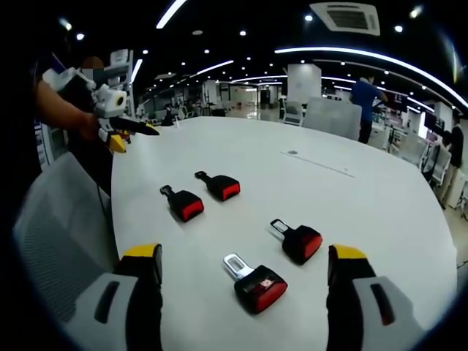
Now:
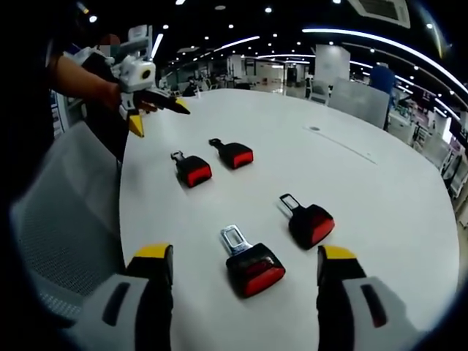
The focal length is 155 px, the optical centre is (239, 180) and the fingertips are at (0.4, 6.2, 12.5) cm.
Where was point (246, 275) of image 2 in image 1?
[255, 294]
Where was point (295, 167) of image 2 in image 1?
[279, 193]
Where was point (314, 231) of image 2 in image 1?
[306, 248]
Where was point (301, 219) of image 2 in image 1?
[292, 240]
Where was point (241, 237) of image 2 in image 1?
[242, 263]
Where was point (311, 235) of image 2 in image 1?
[303, 252]
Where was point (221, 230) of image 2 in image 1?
[222, 259]
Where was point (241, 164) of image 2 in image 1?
[230, 195]
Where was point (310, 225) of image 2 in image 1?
[301, 243]
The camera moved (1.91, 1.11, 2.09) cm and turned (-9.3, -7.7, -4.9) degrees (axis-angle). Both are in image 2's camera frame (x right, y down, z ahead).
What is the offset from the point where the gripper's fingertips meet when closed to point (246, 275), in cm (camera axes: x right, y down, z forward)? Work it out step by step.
In image 1: (255, 294)
Lens distortion: large, but it mostly cancels out here
Without the rotation = (255, 294) rotated by (9.3, 7.7, 4.9) degrees = (266, 262)
Disparity in x = 266 - 246 = 20 px
Pixels from centre = 266 - 239 = 27 px
Depth = (focal length * move right - pixels from centre * move ahead) / disparity = (155 * 1.91 - 27 * 2.09) / 20 = (296.05 - 56.43) / 20 = 239.62 / 20 = 12.0 cm
Right of the camera ≈ 0.7 cm
Down from the camera ≈ 8.6 cm
From the fingertips = (right, down, depth) - fingertips = (0.7, 8.6, 12.0) - (0.4, 6.2, 12.5) = (0.3, 2.4, -0.5) cm
Is that point where the fingertips would close? no
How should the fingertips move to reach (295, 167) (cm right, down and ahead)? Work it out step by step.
In image 1: (279, 193)
Lens distortion: small
Without the rotation = (279, 193) rotated by (9.3, 7.7, 4.9) degrees = (302, 172)
Disparity in x = 302 - 295 = 7 px, too small to triangulate
Depth ≈ 30.1 cm
Right of the camera ≈ 11.4 cm
Down from the camera ≈ -2.5 cm
From the fingertips = (right, down, depth) - fingertips = (11.4, -2.5, 30.1) - (0.4, 6.2, 12.5) = (11.0, -8.7, 17.6) cm
Is that point where the fingertips would close? no
